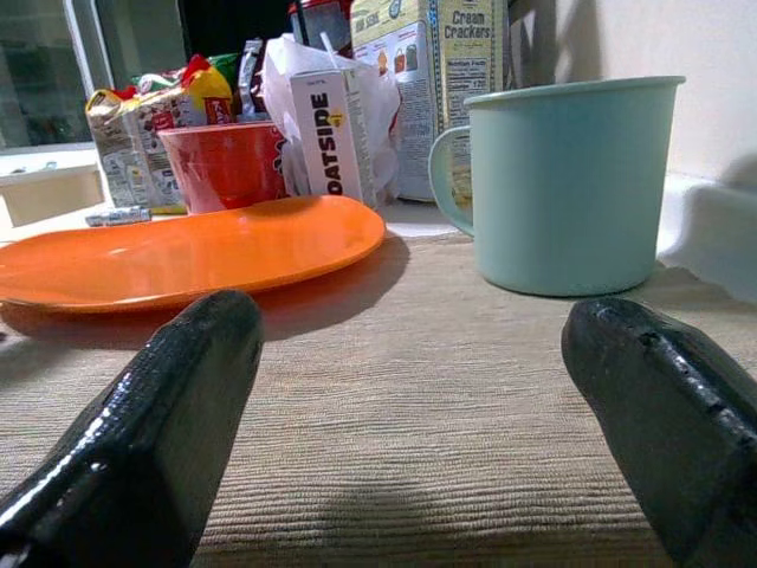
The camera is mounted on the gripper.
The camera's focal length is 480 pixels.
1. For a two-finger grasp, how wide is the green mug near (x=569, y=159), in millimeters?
112
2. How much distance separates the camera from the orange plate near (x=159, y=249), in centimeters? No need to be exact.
33
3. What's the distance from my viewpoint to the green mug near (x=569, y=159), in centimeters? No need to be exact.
18
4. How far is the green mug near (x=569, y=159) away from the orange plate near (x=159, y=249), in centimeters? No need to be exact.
27
